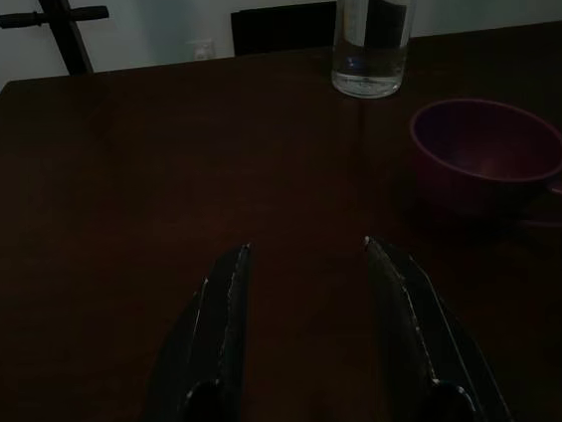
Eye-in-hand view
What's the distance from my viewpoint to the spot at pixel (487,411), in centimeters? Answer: 6.4cm
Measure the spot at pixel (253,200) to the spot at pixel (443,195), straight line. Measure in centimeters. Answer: 14.2cm
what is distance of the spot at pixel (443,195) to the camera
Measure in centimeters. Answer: 27.1cm
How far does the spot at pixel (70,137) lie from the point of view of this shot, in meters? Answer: 0.408m
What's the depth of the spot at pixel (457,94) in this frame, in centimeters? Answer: 43.4cm
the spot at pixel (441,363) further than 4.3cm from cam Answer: Yes
